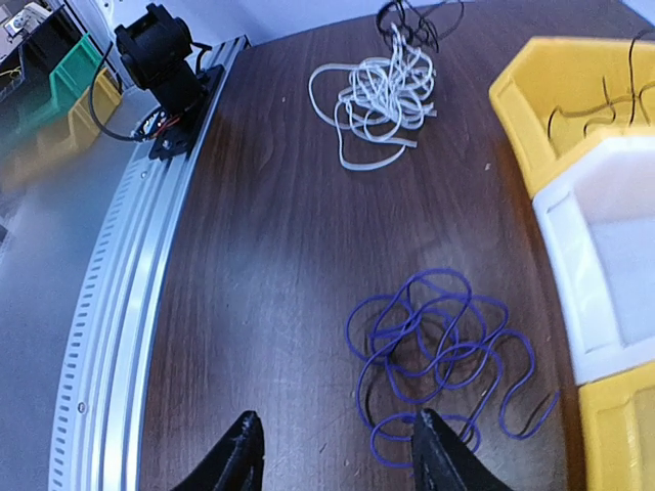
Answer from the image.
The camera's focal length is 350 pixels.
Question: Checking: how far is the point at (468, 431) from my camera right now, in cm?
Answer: 16.7 cm from the camera.

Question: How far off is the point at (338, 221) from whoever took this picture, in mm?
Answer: Roughly 267 mm.

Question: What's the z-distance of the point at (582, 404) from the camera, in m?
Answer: I'd say 0.131 m.

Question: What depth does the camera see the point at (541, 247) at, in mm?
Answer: Depth: 210 mm.

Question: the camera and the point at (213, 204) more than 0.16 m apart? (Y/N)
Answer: Y.

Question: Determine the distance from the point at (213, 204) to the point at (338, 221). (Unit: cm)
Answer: I get 13.1 cm.

